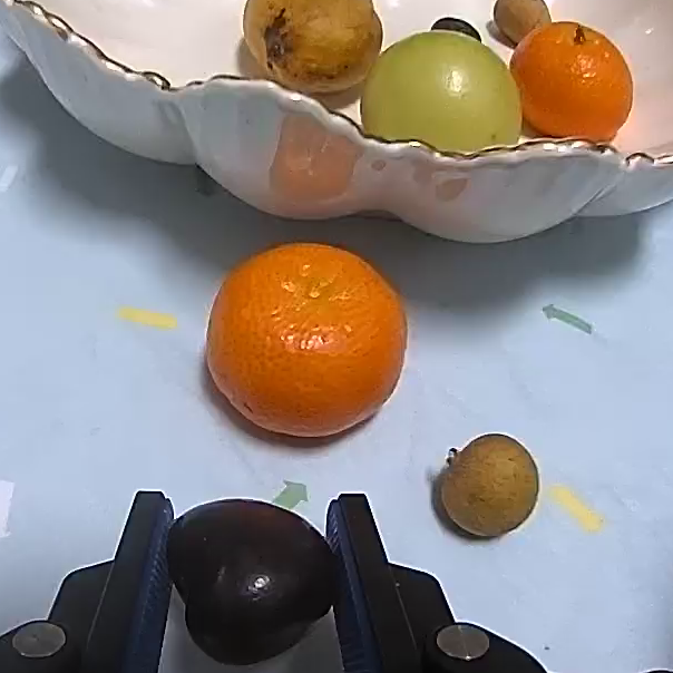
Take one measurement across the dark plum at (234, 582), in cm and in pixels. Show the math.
True span ~ 2.5 cm
Edges: (180, 599), (331, 553)
Span in the image = sqrt((331 - 180)**2 + (599 - 553)**2) = 158 px
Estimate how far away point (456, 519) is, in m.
0.142
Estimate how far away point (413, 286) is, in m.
0.190
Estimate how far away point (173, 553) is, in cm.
10.7
